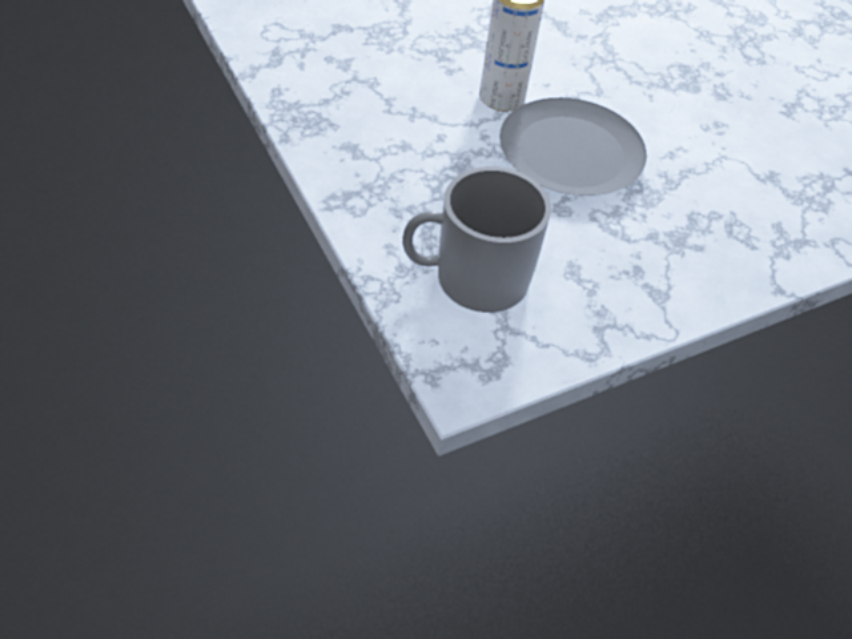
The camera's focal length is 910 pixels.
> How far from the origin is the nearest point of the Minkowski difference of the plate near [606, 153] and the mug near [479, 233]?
3.4 in
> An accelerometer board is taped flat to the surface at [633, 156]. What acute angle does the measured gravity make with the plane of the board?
69°
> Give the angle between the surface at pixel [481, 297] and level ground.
87°
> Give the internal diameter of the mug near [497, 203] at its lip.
3.2 in
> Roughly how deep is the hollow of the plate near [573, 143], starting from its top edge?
0.4 in
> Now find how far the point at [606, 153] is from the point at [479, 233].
7.9 in
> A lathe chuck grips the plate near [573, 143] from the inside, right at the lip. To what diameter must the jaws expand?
6.1 in
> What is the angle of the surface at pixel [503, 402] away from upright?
90°
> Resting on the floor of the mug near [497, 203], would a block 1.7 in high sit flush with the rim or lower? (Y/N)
Y
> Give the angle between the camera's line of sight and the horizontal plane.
51°
